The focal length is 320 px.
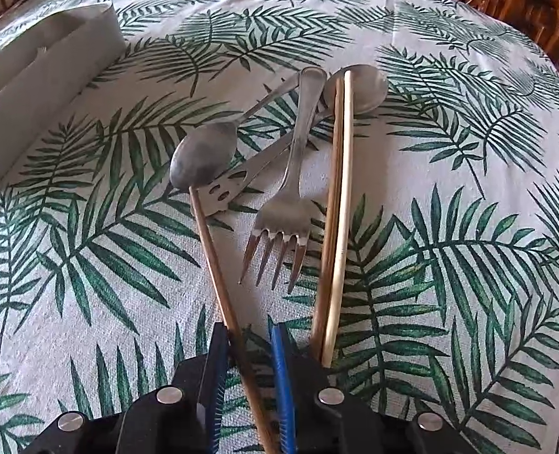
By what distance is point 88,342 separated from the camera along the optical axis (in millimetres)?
121

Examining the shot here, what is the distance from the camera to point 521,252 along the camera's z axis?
0.509 feet

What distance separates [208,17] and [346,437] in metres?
0.377

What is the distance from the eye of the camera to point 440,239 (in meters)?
0.157

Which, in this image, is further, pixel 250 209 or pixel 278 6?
pixel 278 6

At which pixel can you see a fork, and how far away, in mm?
(283,210), 160 mm

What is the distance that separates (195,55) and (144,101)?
72 mm

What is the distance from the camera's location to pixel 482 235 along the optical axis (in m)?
0.159

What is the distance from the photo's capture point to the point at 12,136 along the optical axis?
0.171 m

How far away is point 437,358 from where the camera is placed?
0.124m

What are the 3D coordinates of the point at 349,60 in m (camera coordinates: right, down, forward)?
(0.062, -0.143, 0.247)

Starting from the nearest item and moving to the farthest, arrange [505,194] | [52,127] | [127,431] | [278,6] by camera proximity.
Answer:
[127,431], [505,194], [52,127], [278,6]

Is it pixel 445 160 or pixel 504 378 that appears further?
pixel 445 160

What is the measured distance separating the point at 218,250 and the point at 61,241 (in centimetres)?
9.1

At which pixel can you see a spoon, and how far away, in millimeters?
[201,157], 166 millimeters

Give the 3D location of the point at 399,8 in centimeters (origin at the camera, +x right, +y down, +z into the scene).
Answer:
(17.2, -30.4, 34.9)

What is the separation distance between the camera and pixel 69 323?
12.5 centimetres

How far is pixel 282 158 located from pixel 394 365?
12.2 cm

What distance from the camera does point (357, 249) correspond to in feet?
0.497
